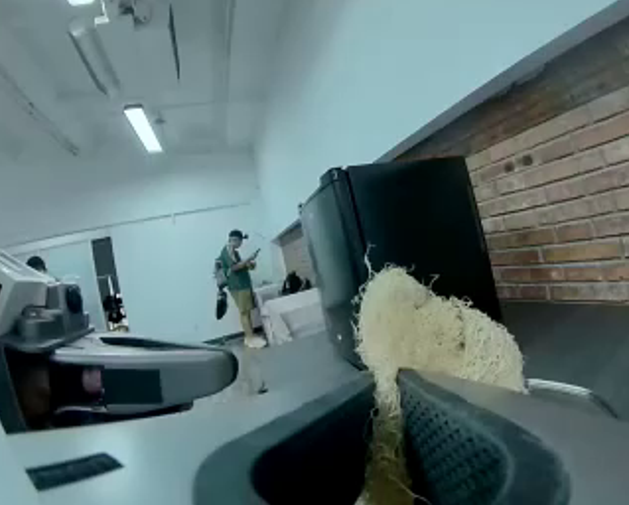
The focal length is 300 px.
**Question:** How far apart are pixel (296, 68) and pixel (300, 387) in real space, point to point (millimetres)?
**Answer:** 2161 millimetres

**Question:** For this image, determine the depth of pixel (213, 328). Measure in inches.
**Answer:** 161.7 inches

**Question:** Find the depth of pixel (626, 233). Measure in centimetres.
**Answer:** 46.1 centimetres

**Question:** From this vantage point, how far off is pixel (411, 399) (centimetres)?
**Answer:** 9.5 centimetres

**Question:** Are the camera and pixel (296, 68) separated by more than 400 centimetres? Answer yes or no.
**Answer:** no

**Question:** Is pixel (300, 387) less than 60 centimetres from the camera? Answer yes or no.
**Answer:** no

